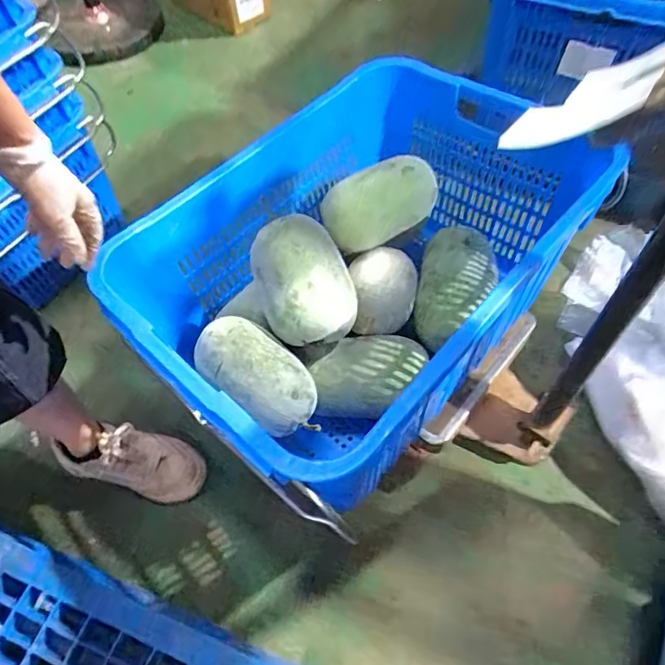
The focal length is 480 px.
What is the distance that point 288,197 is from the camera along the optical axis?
0.742m

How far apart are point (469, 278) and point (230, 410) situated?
1.321 ft

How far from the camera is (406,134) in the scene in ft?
2.566

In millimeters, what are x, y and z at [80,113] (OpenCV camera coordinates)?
(-453, -393, 855)

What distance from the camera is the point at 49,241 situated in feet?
1.710

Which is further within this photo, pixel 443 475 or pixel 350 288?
pixel 443 475

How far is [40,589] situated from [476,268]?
71.4cm

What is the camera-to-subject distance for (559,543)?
723 millimetres

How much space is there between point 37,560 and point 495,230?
0.822 m

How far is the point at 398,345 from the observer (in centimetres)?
67.1

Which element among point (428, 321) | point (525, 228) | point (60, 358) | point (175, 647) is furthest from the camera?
point (525, 228)

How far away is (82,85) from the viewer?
826 millimetres

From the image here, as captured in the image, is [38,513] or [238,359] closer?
[238,359]

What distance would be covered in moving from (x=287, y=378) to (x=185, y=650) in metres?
0.332

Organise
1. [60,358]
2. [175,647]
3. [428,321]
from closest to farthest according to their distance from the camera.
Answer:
[175,647] < [60,358] < [428,321]

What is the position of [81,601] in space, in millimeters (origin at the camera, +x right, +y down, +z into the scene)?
(-306, 328, 581)

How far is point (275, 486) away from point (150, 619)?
0.795ft

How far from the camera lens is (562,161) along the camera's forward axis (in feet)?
2.119

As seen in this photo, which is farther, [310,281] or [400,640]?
[400,640]

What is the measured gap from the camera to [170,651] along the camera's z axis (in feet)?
1.800

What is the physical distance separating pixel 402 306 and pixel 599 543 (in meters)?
0.468

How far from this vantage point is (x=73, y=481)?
80.2 cm

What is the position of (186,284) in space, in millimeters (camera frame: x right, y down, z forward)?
(-216, -70, 702)
